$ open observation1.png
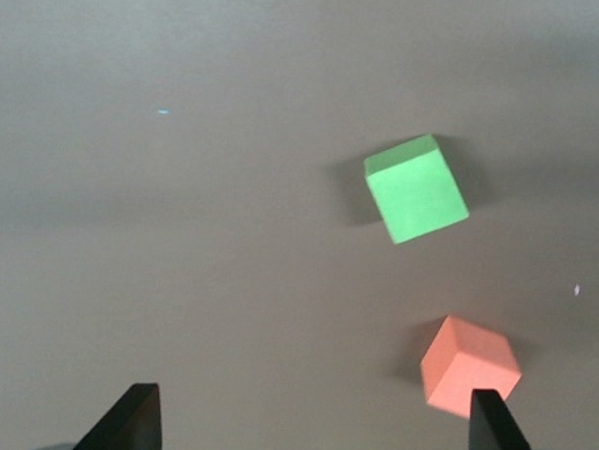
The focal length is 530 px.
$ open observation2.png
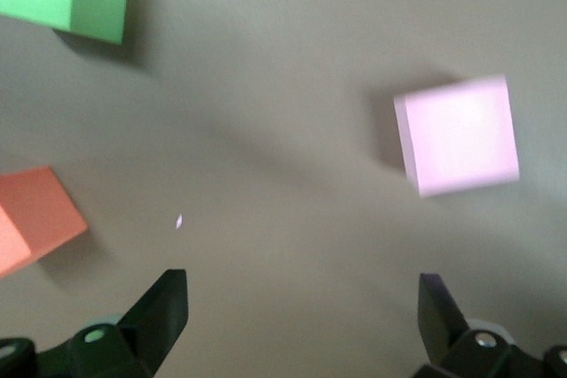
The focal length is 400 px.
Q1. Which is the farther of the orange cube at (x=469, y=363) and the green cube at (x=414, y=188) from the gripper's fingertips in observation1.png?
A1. orange cube

